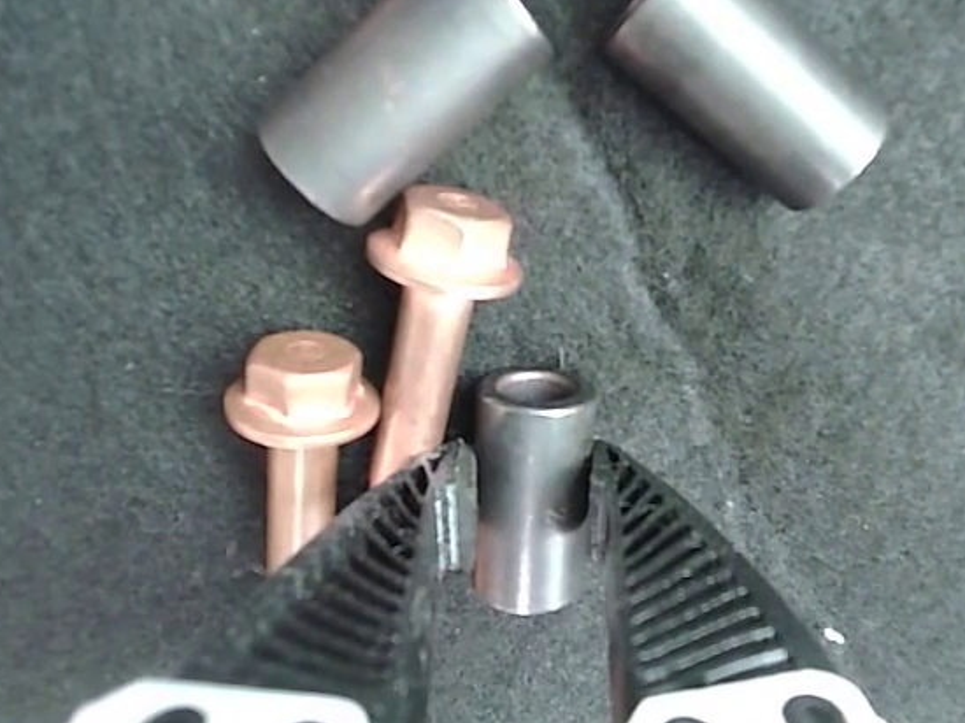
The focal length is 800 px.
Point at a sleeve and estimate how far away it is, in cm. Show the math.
Pixel: (537, 504)
Edge pixels: (524, 615), (539, 370)
Span in the image = sqrt((539 - 524)^2 + (615 - 370)^2) = 245 px
Actual span: about 3.9 cm
Depth = focal length * actual span / span in the image = 800 * 3.9 / 245 = 12.7 cm
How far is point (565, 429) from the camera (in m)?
0.117
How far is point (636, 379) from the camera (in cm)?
13.4
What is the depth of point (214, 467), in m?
0.137
